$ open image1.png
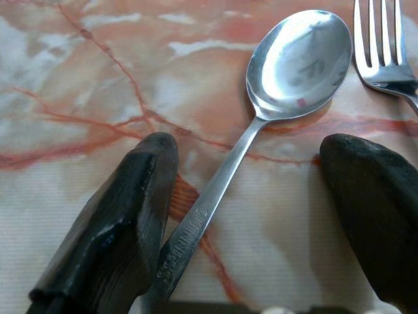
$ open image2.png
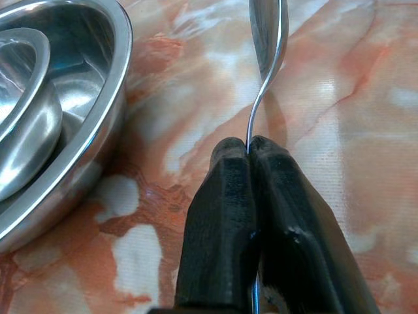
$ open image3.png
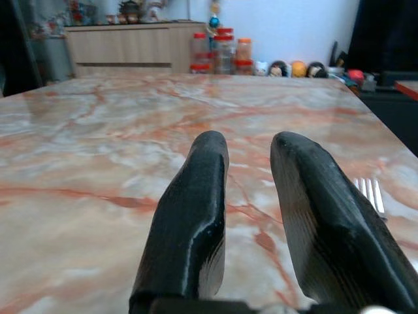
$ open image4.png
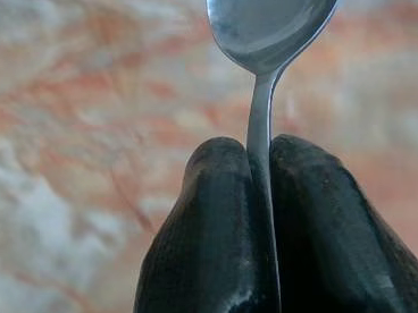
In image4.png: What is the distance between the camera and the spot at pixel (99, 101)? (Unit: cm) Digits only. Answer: 29.8
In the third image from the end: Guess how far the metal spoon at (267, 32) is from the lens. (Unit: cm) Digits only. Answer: 13.1
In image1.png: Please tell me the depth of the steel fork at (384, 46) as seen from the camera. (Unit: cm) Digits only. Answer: 12.0
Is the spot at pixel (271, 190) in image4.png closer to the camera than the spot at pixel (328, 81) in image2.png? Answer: yes
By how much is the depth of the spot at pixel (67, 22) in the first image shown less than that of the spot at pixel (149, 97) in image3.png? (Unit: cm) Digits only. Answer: 47.8
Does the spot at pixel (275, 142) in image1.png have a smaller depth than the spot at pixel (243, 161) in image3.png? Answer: yes
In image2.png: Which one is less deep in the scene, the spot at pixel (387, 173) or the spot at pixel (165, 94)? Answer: spot at pixel (387, 173)
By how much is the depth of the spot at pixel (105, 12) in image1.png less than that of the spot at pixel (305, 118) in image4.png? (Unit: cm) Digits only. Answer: 12.2
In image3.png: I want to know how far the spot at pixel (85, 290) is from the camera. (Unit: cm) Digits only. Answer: 16.3
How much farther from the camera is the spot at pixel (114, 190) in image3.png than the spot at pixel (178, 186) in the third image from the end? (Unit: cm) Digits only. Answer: 15.9
